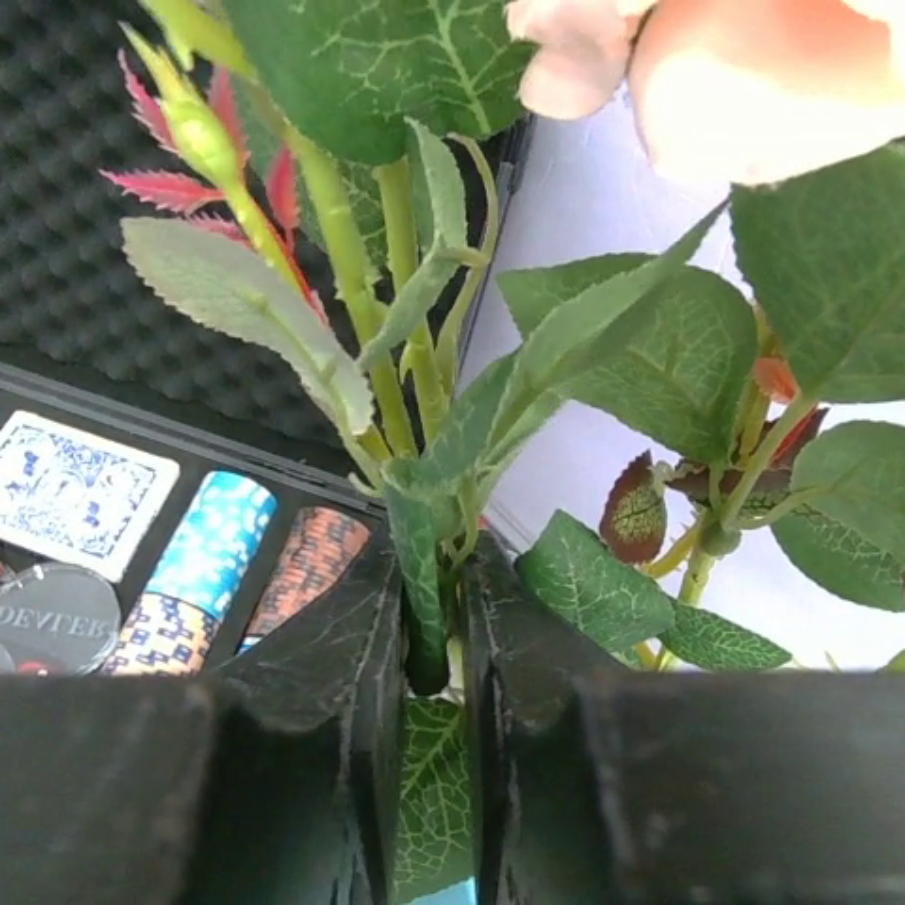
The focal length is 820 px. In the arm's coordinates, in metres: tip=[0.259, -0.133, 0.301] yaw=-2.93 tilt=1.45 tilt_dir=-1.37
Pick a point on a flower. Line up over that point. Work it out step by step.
Flower: at (777, 83)
Going straight down, the gripper lands at: (434, 547)
Gap right in the image ≈ 0.022 m
Gap up in the image ≈ -0.003 m
Image right, in the arm's axes = (cos(yaw), sin(yaw)) = (cos(-2.93), sin(-2.93)) = (-0.978, -0.210)
Image up, in the arm's axes = (-sin(yaw), cos(yaw)) = (0.210, -0.978)
Move = gap right × image right + gap up × image up = 0.022 × (-0.978, -0.210) + (-0.003) × (0.210, -0.978) = (-0.022, -0.002) m
Target = tip + move = (0.259, -0.133) + (-0.022, -0.002) = (0.237, -0.135) m
Length of the move = √((-0.022)² + (-0.002)²) = 0.022 m
Lined up before the move (within 0.02 m)? 0.022 ≥ 0.02, so no
